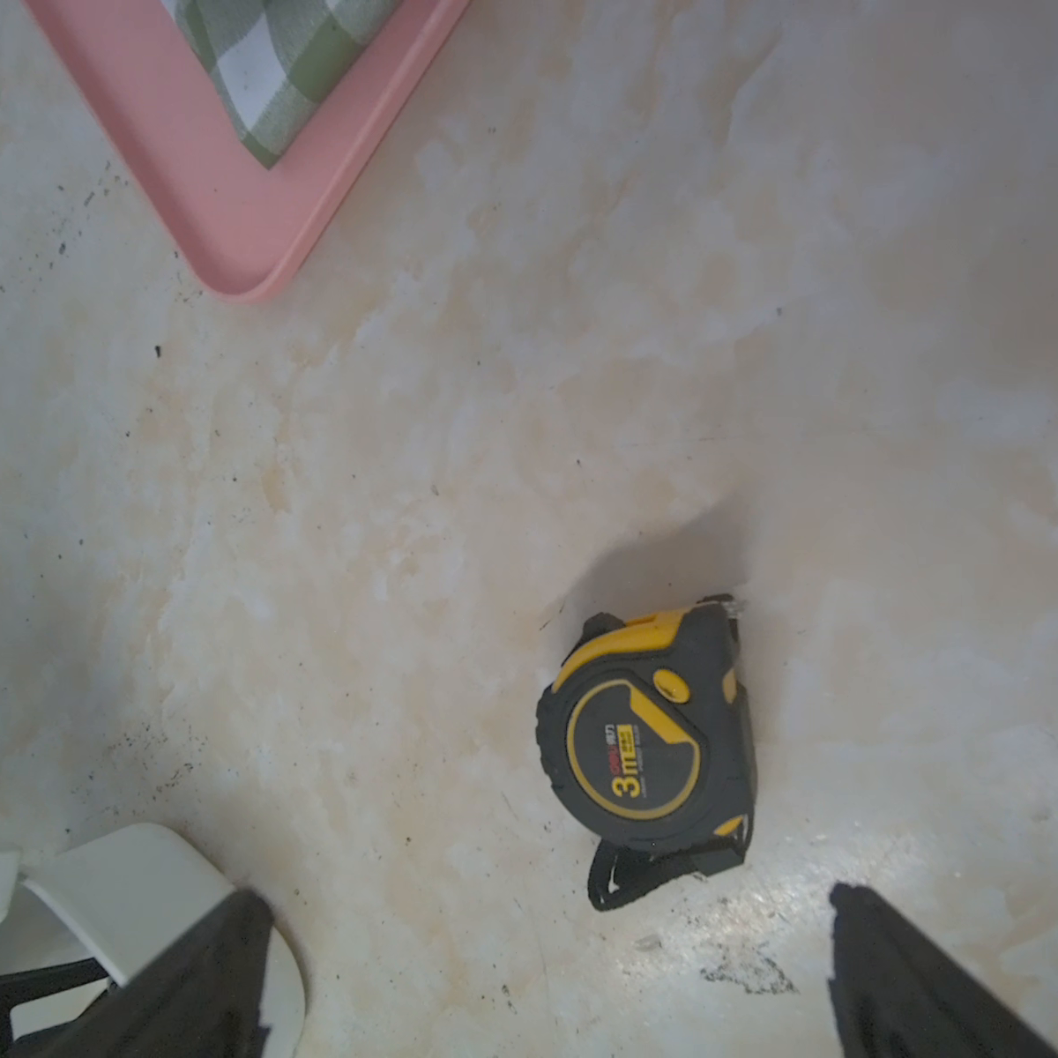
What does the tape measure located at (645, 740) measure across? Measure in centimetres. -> 6.0 centimetres or so.
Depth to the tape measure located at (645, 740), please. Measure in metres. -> Approximately 0.165 metres.
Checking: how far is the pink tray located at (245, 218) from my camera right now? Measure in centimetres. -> Its depth is about 23.4 centimetres.
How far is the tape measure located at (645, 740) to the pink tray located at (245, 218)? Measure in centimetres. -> Best guess: 23.8 centimetres.
